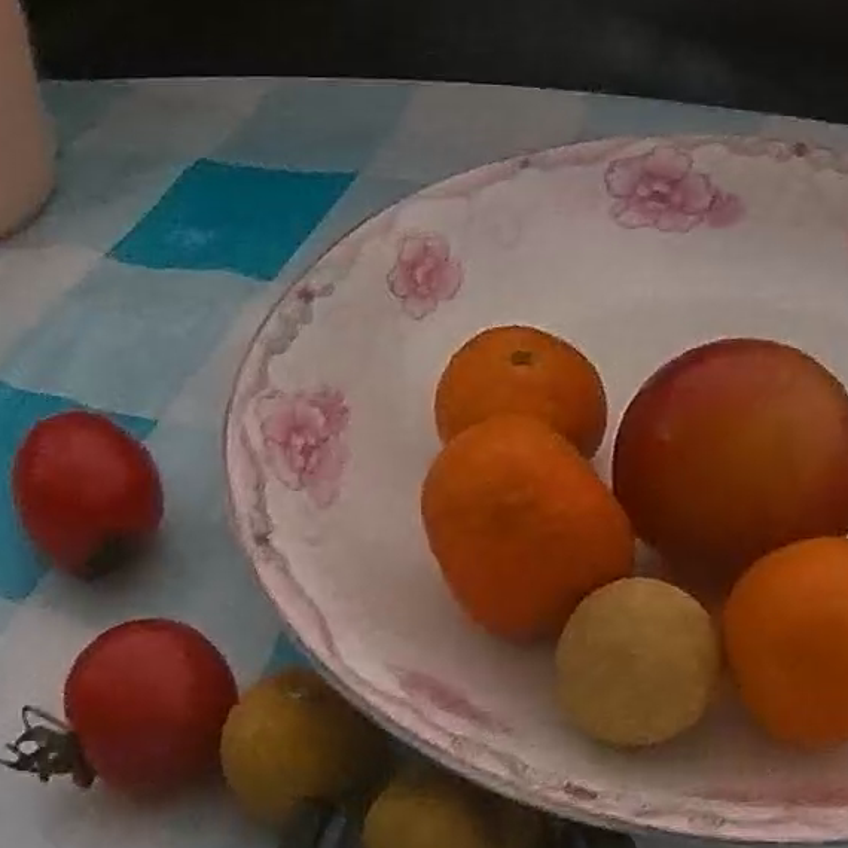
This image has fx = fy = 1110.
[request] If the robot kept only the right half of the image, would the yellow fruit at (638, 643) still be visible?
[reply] yes
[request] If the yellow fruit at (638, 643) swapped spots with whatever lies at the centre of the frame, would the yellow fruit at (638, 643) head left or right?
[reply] left
